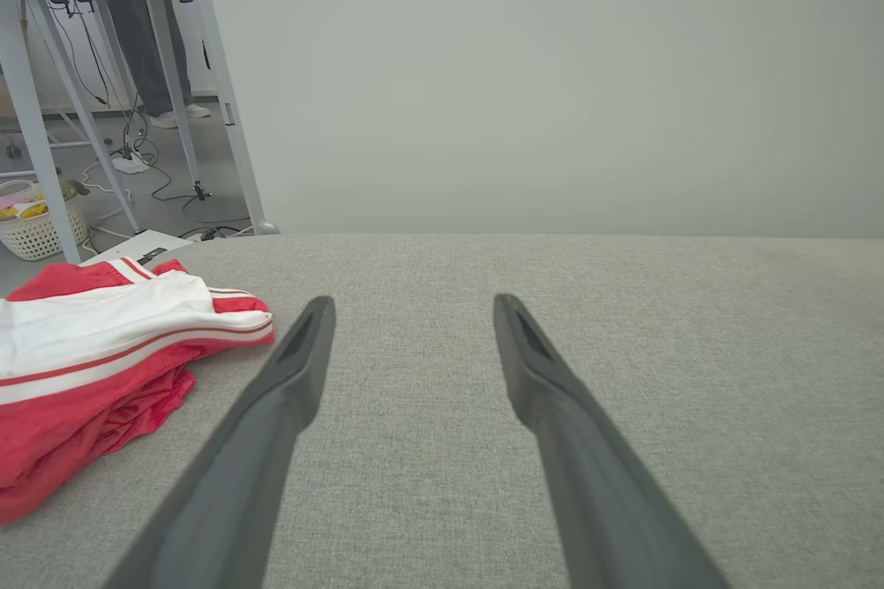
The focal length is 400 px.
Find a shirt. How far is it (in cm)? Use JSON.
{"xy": [95, 360], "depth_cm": 21.1}
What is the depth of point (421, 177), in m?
0.62
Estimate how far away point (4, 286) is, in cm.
97.3
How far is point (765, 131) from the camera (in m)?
0.51
